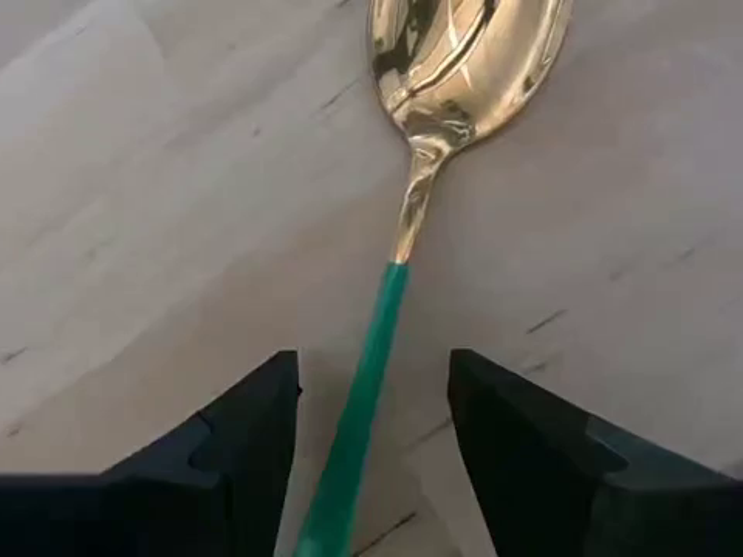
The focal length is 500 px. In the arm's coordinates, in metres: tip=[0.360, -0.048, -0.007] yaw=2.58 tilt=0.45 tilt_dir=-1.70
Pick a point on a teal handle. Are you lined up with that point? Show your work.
Teal handle: pixel (372, 348)
Where the gripper would land: (372, 369)
Gap right in the picture: about 0.000 m
Gap up in the picture: about 0.005 m
Picture right, in the arm's axes = (cos(yaw), sin(yaw)) = (cos(2.58), sin(2.58)) = (-0.846, 0.533)
Picture up, in the arm's axes = (-sin(yaw), cos(yaw)) = (-0.533, -0.846)
Move = gap right * picture right + gap up * picture up = 0.000 * (-0.846, 0.533) + 0.005 * (-0.533, -0.846) = (-0.003, -0.004) m
Goal = tip + move = (0.360, -0.048) + (-0.003, -0.004) = (0.357, -0.052) m
Distance to move = sqrt((-0.003)^2 + (-0.004)^2) = 0.005 m
Lined up (within 0.02 m)? 0.005 < 0.02, so yes
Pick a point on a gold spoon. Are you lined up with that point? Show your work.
Gold spoon: pixel (455, 78)
Where the gripper would land: (372, 369)
Gap right in the picture: about 0.019 m
Gap up in the picture: about 0.064 m
Picture right, in the arm's axes = (cos(yaw), sin(yaw)) = (cos(2.58), sin(2.58)) = (-0.846, 0.533)
Picture up, in the arm's axes = (-sin(yaw), cos(yaw)) = (-0.533, -0.846)
Move = gap right * picture right + gap up * picture up = 0.019 * (-0.846, 0.533) + 0.064 * (-0.533, -0.846) = (-0.050, -0.044) m
Goal = tip + move = (0.360, -0.048) + (-0.050, -0.044) = (0.310, -0.092) m
Distance to move = sqrt((-0.050)^2 + (-0.044)^2) = 0.067 m
Lined up (within 0.02 m)? 0.067 >= 0.02, so no
